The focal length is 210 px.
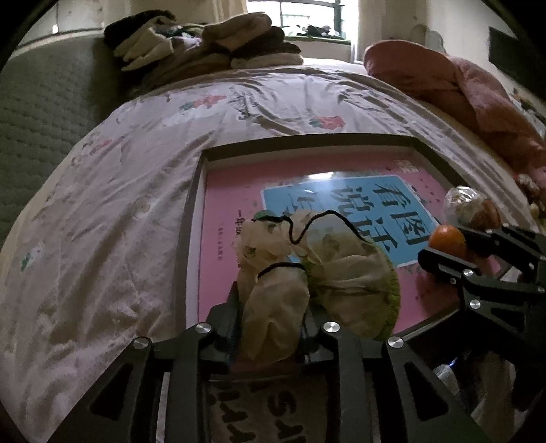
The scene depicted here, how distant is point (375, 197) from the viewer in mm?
191

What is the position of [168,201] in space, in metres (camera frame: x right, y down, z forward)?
(-0.108, -0.034, 0.205)

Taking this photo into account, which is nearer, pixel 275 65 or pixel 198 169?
pixel 198 169

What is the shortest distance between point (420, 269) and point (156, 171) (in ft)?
1.009

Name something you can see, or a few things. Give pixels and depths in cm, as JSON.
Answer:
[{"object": "beige scrunchie", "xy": [273, 306], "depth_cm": 8.3}, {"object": "bed", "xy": [102, 218], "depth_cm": 19.4}]

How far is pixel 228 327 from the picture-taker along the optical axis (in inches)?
3.12

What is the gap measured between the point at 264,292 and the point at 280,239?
0.087ft

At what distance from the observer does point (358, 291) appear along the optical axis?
8.7 centimetres

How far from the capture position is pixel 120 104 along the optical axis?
71.1cm

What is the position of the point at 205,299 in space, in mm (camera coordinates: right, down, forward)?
(-44, 45, 136)

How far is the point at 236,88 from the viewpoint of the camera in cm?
45.5

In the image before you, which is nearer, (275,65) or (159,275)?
(159,275)

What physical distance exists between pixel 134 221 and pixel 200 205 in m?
0.078

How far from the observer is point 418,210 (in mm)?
178

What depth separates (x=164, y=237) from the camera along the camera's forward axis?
0.178 metres

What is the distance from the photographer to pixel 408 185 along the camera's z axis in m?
0.204

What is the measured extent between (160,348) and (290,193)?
0.563 feet

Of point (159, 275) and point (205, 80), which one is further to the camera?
point (205, 80)
